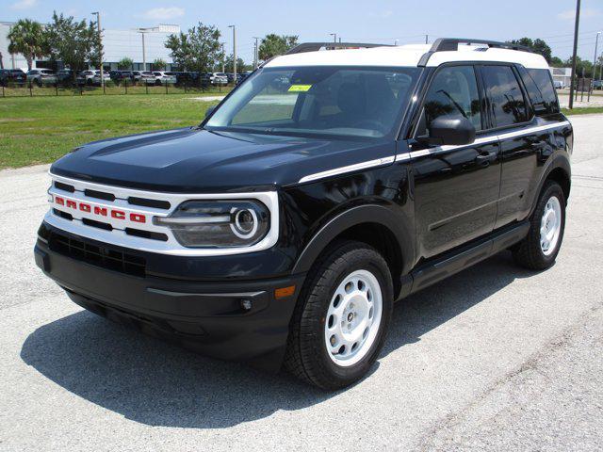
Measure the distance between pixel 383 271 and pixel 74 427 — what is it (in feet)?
6.06

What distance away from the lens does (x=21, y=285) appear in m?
5.31

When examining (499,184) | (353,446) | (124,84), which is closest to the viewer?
(353,446)

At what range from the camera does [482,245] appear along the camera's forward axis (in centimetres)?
482

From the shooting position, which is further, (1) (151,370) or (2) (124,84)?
(2) (124,84)

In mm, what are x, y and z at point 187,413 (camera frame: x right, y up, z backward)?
(-599, -983, -3379)

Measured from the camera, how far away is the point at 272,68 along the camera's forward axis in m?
5.11

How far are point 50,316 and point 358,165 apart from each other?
8.49 feet

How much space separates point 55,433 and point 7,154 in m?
12.0

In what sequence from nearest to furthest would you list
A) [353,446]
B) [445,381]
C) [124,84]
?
[353,446] → [445,381] → [124,84]

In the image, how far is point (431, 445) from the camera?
311 centimetres

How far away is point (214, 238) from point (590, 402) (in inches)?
88.5

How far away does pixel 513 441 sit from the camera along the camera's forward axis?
3164 mm

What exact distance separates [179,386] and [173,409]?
26 centimetres

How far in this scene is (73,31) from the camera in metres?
59.8

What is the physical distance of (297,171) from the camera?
3252 mm

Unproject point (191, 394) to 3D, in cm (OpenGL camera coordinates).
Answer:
(-61, -94, -360)

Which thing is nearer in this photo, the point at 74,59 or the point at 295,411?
the point at 295,411

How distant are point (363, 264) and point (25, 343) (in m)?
2.30

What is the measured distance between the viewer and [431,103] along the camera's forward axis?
4.27 meters

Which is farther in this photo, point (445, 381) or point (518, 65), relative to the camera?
point (518, 65)

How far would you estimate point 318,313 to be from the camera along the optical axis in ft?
11.0

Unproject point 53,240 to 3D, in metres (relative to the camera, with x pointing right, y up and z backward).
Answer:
(-1.42, -0.08, -3.70)
